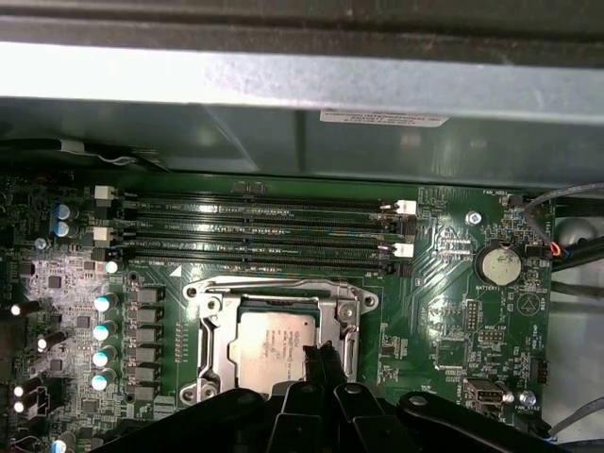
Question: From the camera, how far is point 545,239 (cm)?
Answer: 17.8 cm

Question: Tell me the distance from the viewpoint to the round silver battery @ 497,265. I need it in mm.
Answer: 190 mm

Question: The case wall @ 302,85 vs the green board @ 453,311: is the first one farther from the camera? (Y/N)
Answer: N

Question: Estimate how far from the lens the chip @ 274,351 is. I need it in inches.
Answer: 7.5 in

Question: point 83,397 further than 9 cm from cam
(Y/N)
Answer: Y

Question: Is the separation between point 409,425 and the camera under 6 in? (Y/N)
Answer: Y

